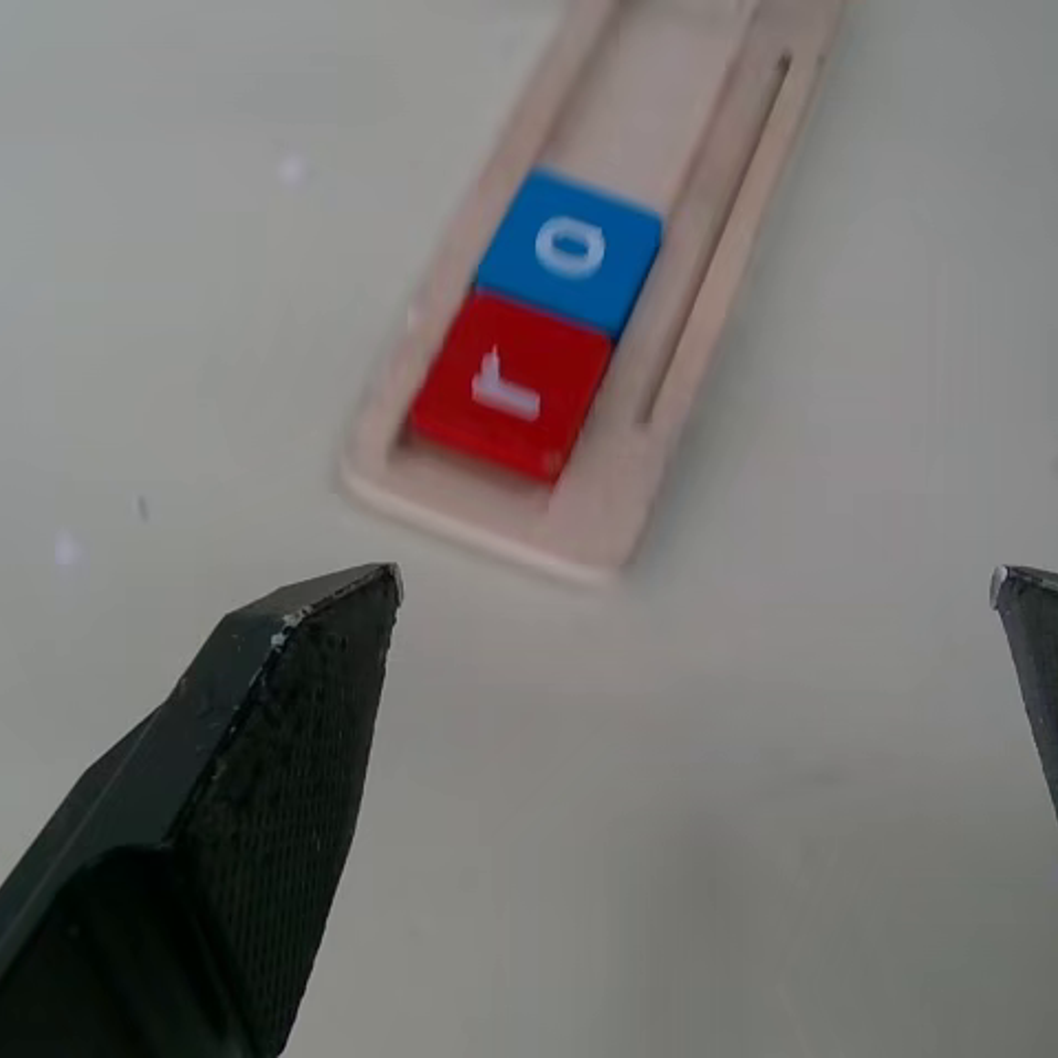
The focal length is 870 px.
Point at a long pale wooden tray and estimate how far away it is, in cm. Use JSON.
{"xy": [671, 104], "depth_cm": 19.5}
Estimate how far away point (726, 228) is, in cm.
18.4
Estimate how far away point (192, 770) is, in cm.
6.0
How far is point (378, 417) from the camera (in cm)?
16.9
